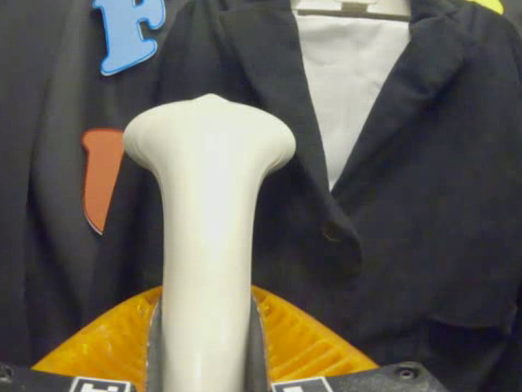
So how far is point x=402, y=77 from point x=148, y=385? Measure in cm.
The distance is about 28.8 cm.
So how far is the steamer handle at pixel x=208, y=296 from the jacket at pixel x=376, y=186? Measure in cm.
The distance is about 19.4 cm.
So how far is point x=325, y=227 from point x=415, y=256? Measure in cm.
The distance is about 7.8 cm.
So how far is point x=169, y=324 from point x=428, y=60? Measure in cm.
The distance is about 29.0 cm.
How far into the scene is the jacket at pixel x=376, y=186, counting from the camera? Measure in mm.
267 mm or so.
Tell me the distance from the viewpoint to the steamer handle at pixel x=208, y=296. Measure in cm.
Roughly 11.1 cm from the viewpoint.
